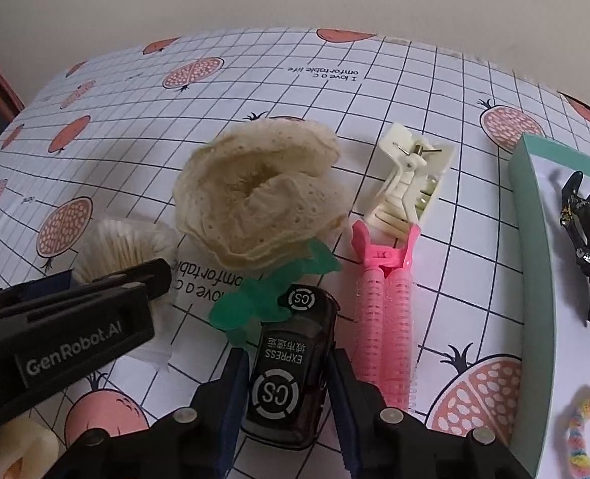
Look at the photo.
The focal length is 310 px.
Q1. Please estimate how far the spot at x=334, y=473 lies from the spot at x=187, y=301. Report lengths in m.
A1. I get 0.116 m.

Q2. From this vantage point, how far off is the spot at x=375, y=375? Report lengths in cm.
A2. That's 10.7 cm.

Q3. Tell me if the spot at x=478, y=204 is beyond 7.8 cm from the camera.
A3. Yes.

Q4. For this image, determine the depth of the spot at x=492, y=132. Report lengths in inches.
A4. The depth is 7.7 in.

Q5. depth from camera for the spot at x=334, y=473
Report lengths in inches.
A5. It's about 4.2 in away.

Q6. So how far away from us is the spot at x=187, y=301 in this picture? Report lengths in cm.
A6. 16.0 cm from the camera.

